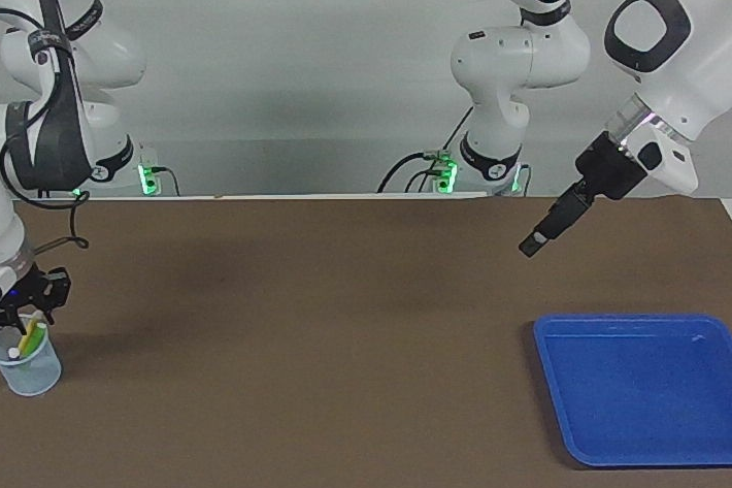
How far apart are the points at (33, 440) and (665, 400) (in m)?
0.978
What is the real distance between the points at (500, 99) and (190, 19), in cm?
84.5
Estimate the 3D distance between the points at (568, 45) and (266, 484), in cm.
90.7
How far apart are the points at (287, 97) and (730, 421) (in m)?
1.321
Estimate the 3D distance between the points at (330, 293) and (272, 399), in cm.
23.3
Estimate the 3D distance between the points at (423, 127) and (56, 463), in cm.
143.8
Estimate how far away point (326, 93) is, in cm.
177.1
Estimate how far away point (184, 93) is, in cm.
176.0
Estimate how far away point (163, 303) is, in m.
1.100
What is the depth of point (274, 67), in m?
1.701
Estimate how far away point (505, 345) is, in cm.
105.5
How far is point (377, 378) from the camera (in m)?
1.017
